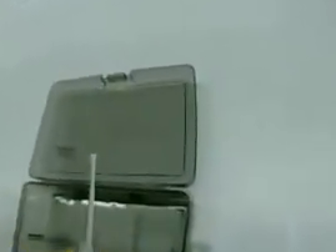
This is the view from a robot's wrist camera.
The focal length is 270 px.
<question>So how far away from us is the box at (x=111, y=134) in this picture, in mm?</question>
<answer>About 253 mm.</answer>
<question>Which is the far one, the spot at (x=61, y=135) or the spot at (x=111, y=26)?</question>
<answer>The spot at (x=111, y=26).</answer>
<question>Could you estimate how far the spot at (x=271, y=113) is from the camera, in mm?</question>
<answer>About 249 mm.</answer>
